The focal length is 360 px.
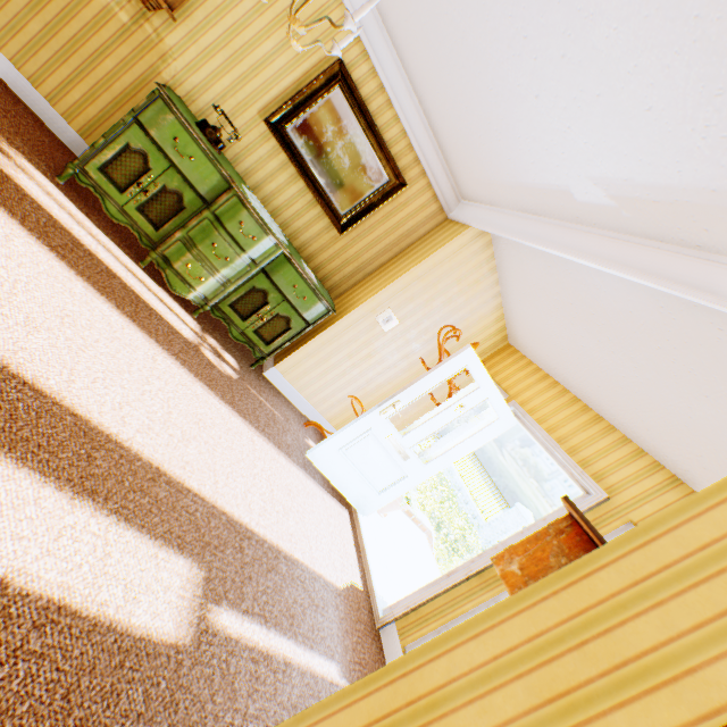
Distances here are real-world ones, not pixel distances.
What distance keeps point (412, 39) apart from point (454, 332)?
9.21 feet

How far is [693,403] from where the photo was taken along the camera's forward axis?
95.2 inches

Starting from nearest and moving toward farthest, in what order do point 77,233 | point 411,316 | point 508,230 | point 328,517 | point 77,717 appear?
point 77,717, point 77,233, point 508,230, point 328,517, point 411,316

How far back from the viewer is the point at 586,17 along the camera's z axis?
1712 millimetres

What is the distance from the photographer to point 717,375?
85.3 inches

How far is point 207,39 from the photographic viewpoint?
3.43 meters

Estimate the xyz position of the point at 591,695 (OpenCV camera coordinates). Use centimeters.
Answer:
(71, 104, 114)

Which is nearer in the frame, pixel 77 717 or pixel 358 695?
pixel 77 717

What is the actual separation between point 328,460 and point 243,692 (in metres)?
2.29

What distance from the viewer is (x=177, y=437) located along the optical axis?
2498 mm

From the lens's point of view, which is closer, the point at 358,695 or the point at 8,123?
the point at 358,695

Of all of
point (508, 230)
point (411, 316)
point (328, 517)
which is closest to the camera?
point (508, 230)

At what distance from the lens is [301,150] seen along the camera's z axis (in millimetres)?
3986

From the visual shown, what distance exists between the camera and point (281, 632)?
227 cm

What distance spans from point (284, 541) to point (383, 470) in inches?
60.5

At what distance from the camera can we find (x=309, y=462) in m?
4.11

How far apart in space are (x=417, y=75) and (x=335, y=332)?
2.72 metres

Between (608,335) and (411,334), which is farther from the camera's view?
(411,334)

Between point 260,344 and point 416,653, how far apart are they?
3.31 metres

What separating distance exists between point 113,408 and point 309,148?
3.33m

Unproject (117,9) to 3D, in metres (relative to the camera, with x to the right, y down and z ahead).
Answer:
(-2.18, -3.14, 3.22)

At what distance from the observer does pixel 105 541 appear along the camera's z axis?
5.50 feet

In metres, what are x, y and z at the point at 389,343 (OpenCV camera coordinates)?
(0.32, -0.25, 4.61)
